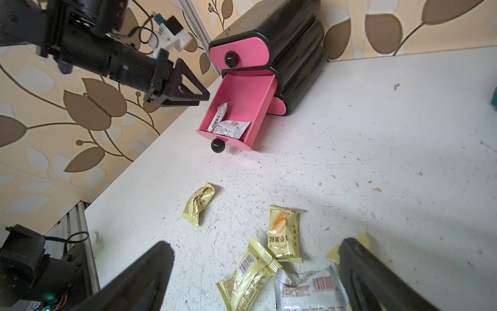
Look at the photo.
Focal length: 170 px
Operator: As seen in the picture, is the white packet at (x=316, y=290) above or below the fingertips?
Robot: In the picture, the white packet at (x=316, y=290) is below the fingertips.
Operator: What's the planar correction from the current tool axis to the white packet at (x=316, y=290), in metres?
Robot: Move the gripper 0.071 metres right and 0.125 metres down.
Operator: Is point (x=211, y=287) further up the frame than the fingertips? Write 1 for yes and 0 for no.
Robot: 0.
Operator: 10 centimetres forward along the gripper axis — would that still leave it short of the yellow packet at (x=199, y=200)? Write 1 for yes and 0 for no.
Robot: 1
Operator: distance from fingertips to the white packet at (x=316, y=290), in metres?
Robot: roughly 0.151 metres
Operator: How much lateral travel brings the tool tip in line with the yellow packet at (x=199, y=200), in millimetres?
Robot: Around 104 millimetres left.
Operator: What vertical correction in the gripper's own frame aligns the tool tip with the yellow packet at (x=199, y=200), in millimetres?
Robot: The gripper should go 141 millimetres down.
